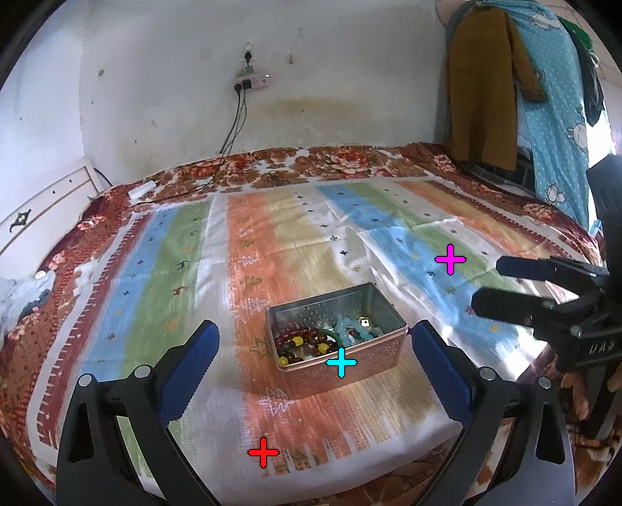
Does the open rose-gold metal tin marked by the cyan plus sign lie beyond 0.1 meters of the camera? Yes
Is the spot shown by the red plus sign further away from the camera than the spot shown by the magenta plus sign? No
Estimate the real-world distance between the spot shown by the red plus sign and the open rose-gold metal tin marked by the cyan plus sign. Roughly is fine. 0.13 meters
